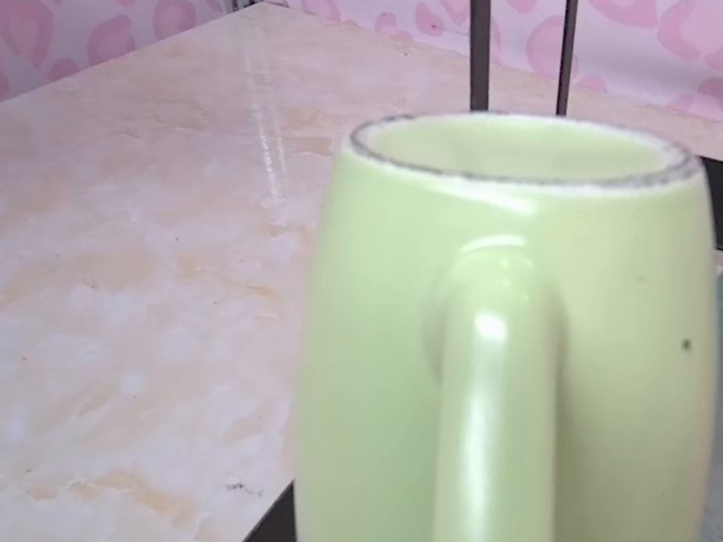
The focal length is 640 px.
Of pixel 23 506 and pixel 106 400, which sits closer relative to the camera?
pixel 23 506

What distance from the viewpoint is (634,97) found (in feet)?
1.860

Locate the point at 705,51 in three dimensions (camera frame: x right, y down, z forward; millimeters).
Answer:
(308, -184, 537)

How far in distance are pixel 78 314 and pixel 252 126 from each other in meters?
0.224

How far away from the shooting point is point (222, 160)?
51.8 cm

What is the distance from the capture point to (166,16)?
807 mm

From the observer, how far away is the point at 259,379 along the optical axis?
1.108 feet

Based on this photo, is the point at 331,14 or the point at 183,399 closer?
the point at 183,399

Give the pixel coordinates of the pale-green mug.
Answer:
(392, 398)

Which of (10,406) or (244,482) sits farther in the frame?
(10,406)

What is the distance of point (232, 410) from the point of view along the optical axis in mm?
323

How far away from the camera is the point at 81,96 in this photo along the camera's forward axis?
61.8 cm

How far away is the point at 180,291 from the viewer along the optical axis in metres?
0.398

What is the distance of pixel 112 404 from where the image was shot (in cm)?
33.5

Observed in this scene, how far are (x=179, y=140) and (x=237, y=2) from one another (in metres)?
0.366

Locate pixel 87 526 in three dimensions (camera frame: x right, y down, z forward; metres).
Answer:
(-0.111, 0.101, 0.282)

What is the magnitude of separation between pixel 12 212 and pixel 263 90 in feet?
0.750

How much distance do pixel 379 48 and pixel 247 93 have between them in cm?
14.9
